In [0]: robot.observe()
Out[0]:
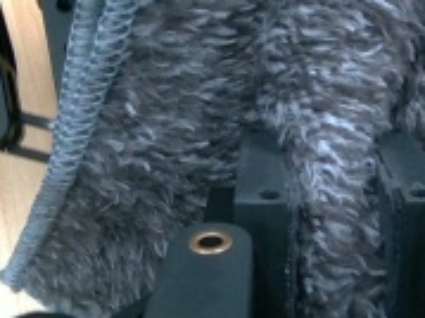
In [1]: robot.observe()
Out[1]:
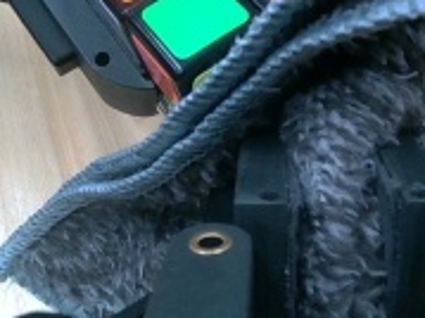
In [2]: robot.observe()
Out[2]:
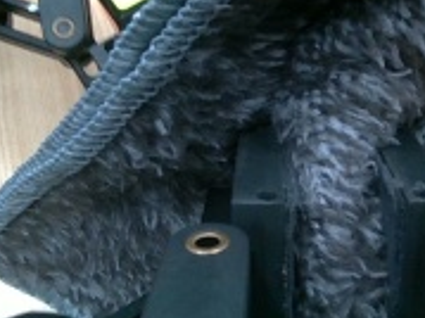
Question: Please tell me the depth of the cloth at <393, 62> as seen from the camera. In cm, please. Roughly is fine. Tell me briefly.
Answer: The cloth at <393, 62> sits about 8 centimeters away.

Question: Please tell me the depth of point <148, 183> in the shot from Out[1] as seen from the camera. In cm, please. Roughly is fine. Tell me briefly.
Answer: I'd estimate 10 centimeters.

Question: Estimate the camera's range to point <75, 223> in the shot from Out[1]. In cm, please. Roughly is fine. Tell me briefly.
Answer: Approximately 11 centimeters.

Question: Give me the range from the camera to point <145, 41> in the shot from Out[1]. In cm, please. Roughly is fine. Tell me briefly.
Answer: It's about 12 centimeters away.

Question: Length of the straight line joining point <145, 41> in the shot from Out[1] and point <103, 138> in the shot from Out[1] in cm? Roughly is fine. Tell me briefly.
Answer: I get 14 centimeters.

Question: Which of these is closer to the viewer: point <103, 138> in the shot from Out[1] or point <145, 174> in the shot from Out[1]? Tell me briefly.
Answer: Point <145, 174> in the shot from Out[1].

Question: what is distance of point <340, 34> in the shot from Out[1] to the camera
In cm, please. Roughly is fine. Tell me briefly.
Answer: Approximately 8 centimeters.

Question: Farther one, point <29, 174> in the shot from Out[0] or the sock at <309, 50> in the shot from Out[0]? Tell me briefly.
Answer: point <29, 174> in the shot from Out[0]

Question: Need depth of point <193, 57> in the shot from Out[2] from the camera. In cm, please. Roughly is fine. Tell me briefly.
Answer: Looks like 9 centimeters.

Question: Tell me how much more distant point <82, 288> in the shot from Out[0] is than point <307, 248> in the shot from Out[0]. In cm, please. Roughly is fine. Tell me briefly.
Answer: Just about 3 centimeters.

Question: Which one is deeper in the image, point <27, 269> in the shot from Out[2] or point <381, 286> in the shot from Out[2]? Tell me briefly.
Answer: Point <27, 269> in the shot from Out[2].

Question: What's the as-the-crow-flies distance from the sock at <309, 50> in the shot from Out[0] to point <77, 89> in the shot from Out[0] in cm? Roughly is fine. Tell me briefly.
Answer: Best guess: 4 centimeters.

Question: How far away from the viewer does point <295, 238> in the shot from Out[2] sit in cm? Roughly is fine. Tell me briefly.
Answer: Point <295, 238> in the shot from Out[2] sits about 8 centimeters away.

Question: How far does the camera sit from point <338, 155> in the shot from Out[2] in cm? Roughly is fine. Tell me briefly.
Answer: 8 centimeters or so.

